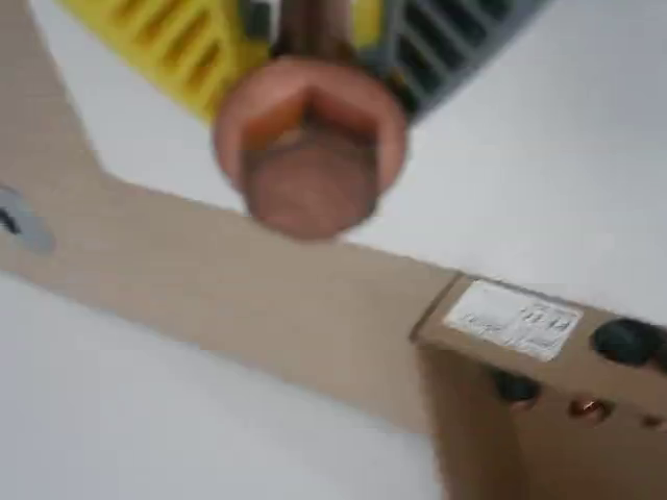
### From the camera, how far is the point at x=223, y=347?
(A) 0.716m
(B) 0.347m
B

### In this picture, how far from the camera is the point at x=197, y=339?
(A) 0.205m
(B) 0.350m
B

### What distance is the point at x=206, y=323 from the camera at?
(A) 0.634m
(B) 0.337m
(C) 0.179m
B

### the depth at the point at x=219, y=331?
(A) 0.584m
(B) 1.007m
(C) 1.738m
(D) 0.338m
D

